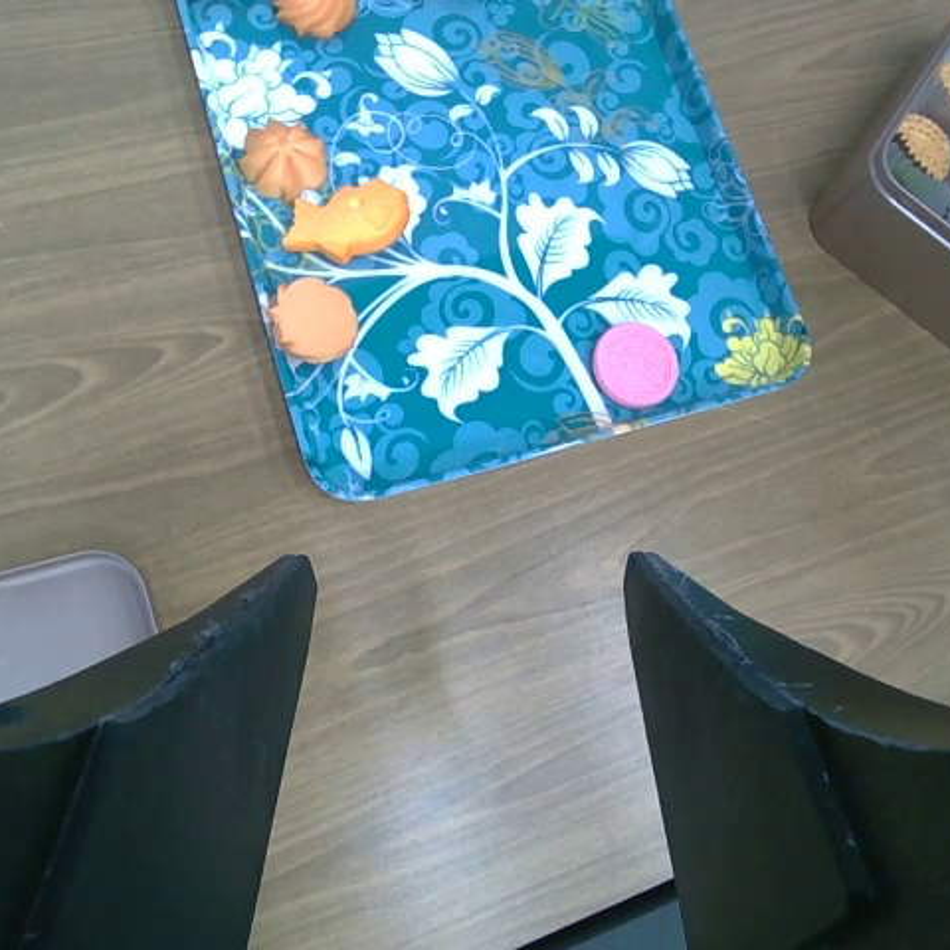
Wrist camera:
* **the grey container at (901,248) L/R of the jaws:** right
* **the pink cookie offset from fingertips along pointing direction (centimetres):** 21.0
* **the tray at (551,137) depth from viewpoint (centimetres):** 41.1
